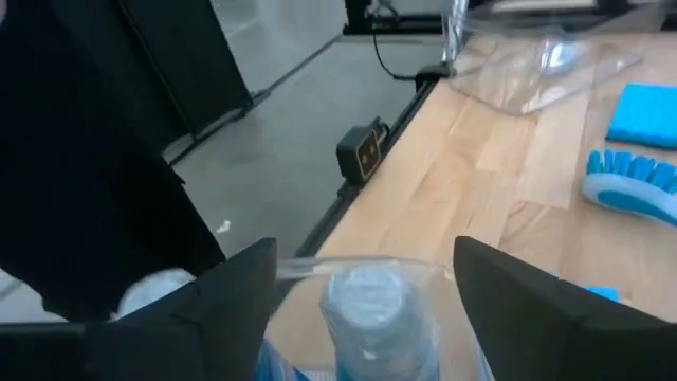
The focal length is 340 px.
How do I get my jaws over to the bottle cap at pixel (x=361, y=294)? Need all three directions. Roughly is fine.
0 centimeters left / 1 centimeter down / 1 centimeter back
